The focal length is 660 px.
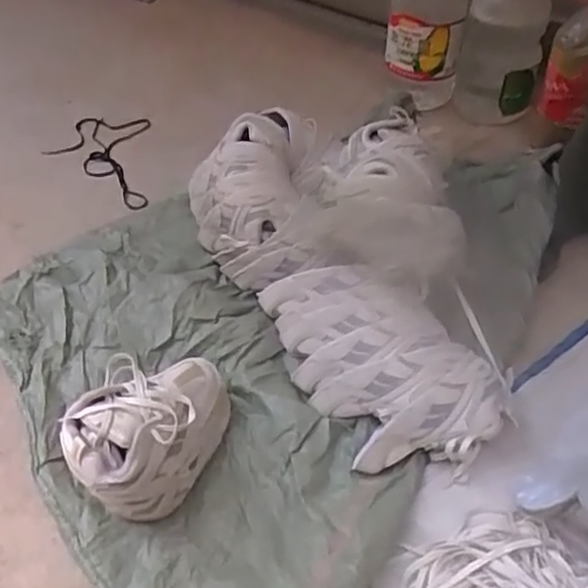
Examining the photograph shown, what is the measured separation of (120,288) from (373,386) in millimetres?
436

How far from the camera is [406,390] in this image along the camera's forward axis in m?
0.846

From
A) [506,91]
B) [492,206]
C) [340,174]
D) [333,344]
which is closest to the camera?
[333,344]

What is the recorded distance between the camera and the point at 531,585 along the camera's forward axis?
0.719 meters

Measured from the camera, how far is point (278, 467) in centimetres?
87.6

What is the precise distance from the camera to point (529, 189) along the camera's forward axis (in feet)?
3.733

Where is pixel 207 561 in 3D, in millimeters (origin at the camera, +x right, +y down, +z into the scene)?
(-103, 314, 800)

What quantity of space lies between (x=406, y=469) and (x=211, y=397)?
26.0 cm

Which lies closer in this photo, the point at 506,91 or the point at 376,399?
the point at 376,399

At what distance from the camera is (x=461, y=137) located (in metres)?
1.507

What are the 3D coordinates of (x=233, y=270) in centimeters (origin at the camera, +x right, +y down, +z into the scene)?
(-10.0, -3.9, 108.7)

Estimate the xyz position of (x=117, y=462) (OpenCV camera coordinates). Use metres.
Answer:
(-0.203, 0.194, 0.766)

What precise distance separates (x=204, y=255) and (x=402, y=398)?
47.1cm

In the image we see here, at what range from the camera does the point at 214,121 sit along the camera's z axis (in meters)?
1.486

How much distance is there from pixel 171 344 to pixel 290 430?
0.751 ft

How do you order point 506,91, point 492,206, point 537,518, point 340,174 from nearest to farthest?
point 537,518, point 340,174, point 492,206, point 506,91

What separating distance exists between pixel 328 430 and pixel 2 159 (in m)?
1.050

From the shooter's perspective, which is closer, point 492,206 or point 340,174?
point 340,174

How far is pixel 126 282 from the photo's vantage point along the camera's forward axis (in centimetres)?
105.7

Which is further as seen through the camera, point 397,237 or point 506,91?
point 506,91

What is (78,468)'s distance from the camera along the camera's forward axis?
73.9 cm

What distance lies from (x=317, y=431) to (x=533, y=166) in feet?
1.930

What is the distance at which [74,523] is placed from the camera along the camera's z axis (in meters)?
0.824
